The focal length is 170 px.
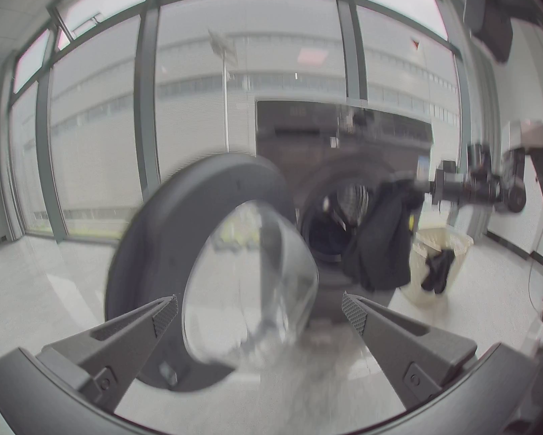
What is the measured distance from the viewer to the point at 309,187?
0.476m

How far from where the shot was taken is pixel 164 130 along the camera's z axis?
0.993 m

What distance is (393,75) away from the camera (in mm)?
916

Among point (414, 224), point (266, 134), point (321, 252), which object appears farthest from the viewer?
point (321, 252)

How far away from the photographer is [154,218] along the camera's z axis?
0.140 metres

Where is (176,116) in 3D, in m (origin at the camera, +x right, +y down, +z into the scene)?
(-0.644, -0.699, 0.987)

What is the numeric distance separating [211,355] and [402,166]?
0.664 metres

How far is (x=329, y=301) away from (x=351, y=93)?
1.249 meters

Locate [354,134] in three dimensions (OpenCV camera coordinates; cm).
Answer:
(22.7, -21.8, 41.7)

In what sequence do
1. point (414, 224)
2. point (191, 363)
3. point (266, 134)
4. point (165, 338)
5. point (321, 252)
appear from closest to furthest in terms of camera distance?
1. point (165, 338)
2. point (191, 363)
3. point (266, 134)
4. point (414, 224)
5. point (321, 252)

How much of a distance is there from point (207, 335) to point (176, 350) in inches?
2.23

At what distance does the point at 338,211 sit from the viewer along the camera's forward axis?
81.7cm

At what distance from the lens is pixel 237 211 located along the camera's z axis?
0.242m

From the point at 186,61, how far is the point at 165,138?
578 millimetres

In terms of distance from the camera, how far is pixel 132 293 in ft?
0.418

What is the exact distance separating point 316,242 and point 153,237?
678mm

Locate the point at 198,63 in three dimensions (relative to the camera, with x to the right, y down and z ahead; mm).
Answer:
(-481, -1059, 873)

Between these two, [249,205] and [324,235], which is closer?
[249,205]

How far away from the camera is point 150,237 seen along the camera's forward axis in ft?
0.451

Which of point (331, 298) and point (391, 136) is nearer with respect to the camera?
point (391, 136)

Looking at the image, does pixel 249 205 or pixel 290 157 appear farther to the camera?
pixel 290 157

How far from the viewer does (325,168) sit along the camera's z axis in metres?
0.456

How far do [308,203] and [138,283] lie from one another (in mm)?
440
